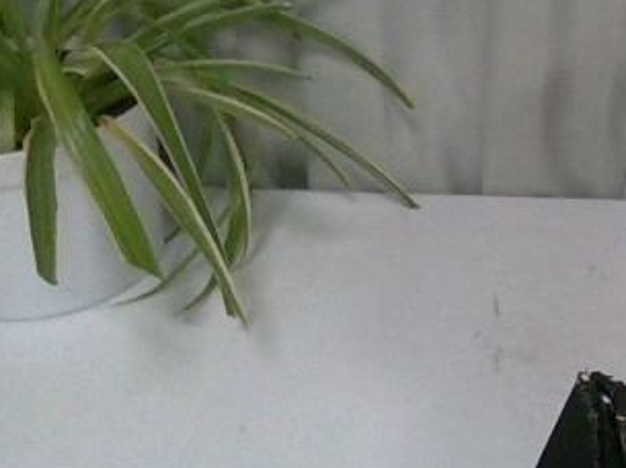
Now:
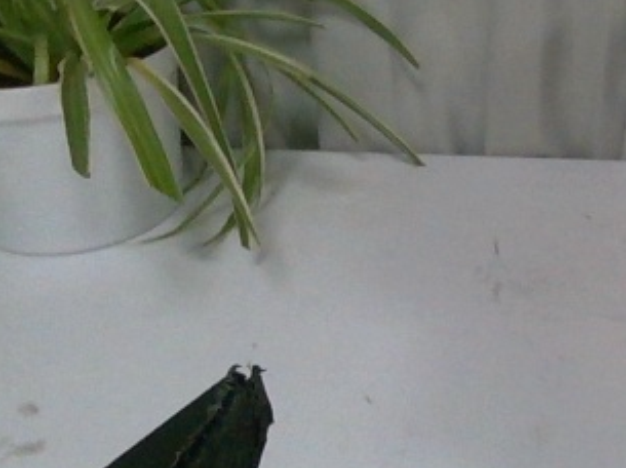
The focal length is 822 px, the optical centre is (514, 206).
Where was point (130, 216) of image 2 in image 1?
[106, 276]
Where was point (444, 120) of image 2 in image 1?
[439, 158]
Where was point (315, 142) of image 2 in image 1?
[303, 180]
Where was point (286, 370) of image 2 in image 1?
[277, 458]
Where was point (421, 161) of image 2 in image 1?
[415, 202]
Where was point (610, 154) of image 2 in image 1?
[612, 194]
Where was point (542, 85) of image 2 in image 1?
[543, 125]
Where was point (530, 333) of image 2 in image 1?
[534, 409]
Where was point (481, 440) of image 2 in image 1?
out of view
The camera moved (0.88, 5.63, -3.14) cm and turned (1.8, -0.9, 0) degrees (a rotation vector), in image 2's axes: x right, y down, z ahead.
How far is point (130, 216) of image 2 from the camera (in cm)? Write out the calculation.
Same point in image 1: (106, 276)
Lens distortion: small
With the camera's turn undone = (106, 276) rotated by (-1.8, 0.9, 0) degrees = (121, 301)
Disparity in y = 301 − 216 = 85 px
Pixels from centre = 301 − 206 = 95 px
Depth = (focal length × move down − pixels from centre × move ahead) ÷ disparity = (822 × 5.63 − 95 × (-3.14)) ÷ 85 = (4627.86 − (-298.3)) ÷ 85 = 4926.16 ÷ 85 = 58.0 cm
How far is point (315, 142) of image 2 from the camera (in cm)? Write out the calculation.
Same point in image 1: (303, 180)
Lens distortion: small
With the camera's turn undone = (303, 180) rotated by (-1.8, 0.9, 0) degrees = (317, 206)
Disparity in y = 206 − 142 = 64 px
Pixels from centre = 206 − 206 = 0 px
Depth = (focal length × move down − pixels from centre × move ahead) ÷ disparity = (822 × 5.63 − 0 × (-3.14)) ÷ 64 = (4627.86 − 0) ÷ 64 = 4627.86 ÷ 64 = 72.3 cm
